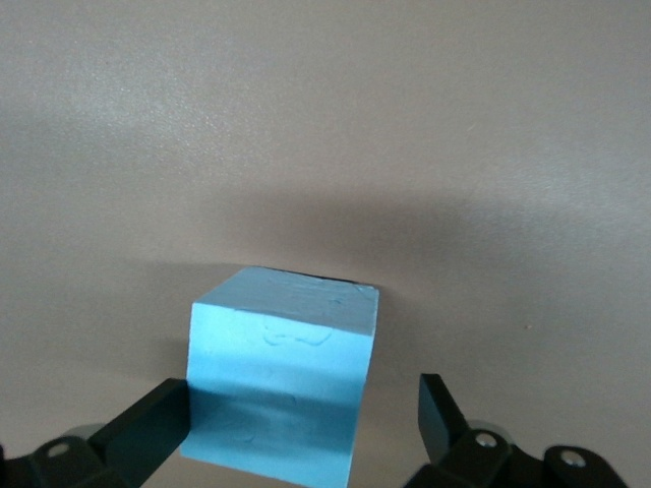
I need to know which is nearer the camera, pixel (357,315) or pixel (39,127). Tell me briefly. -> It looks like pixel (357,315) is nearer.
What's the distance to the blue block at (280,377) from the camera position? Tell me briefly. -> 13.4cm from the camera.
Which has the larger distance to the camera, pixel (422,331) or pixel (288,349)? Tell me briefly. -> Pixel (422,331) is further away.
Give me the direct distance from pixel (39,127) to the blue block at (280,377). Tell me briefly. -> Best guess: 15.2cm.
From this vantage point, how far off is pixel (38,322)? Tell me briefly. -> Looks like 18.5cm.
I'd like the distance from the camera to pixel (439,220). Tell me briefly. -> The depth is 18.7cm.
